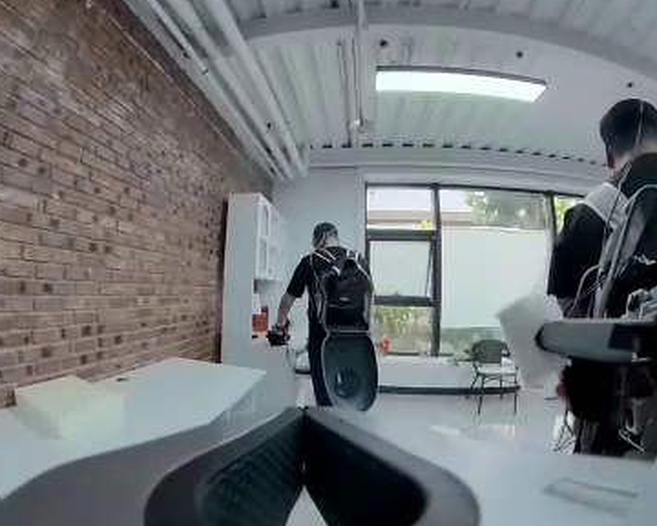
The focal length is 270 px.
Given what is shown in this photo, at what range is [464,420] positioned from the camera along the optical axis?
2237mm

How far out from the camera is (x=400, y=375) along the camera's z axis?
2.977 metres

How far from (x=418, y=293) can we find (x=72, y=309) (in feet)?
11.071

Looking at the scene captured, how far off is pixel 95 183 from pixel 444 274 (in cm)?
354.9

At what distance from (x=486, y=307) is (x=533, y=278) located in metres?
0.849

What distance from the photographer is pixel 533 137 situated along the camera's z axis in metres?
2.816

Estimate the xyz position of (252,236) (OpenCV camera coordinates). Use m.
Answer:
(-0.569, -0.203, 2.015)

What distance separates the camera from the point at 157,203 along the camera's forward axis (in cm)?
132.3

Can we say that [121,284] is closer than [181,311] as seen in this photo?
Yes

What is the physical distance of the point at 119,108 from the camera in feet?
3.210

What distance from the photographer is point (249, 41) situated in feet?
4.704

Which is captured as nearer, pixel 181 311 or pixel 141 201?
pixel 141 201

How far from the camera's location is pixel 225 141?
2.090 m

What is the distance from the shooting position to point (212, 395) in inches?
38.82

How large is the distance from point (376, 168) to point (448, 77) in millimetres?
1815

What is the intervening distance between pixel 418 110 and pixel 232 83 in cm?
186.0

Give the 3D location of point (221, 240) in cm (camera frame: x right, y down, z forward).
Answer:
(-84.8, -18.8, 208.7)

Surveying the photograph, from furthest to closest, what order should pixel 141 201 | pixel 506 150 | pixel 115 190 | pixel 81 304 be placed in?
pixel 506 150
pixel 141 201
pixel 115 190
pixel 81 304

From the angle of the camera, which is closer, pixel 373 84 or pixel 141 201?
pixel 141 201

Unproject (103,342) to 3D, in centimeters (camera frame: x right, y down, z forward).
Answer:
(-97.0, 34.1, 93.9)

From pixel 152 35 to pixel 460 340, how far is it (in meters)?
4.119

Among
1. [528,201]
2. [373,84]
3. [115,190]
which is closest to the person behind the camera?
[115,190]

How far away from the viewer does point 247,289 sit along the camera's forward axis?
1.974 metres
